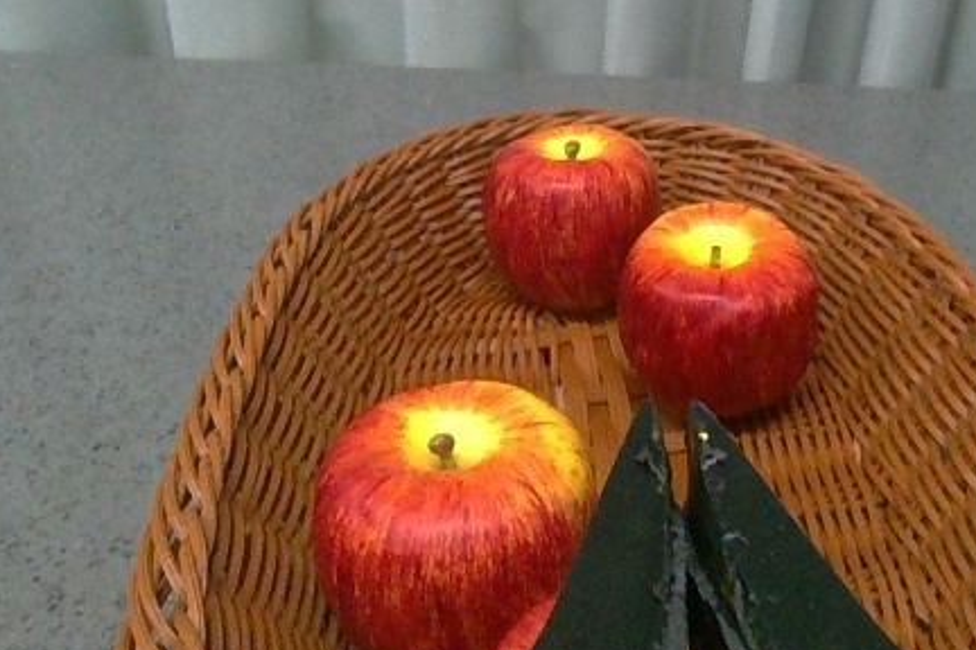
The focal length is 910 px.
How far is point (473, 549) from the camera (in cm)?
19.6
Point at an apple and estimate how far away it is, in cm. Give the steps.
Position in the image: (446, 517)
Opposite edges: (343, 627), (554, 410)
Span in pixels = sqrt((554 - 343)^2 + (627 - 410)^2) = 303 px
Actual span: about 7.0 cm
Depth = focal length * actual span / span in pixels = 910 * 7.0 / 303 = 21.0 cm
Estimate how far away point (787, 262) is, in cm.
29.0
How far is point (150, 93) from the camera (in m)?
0.599
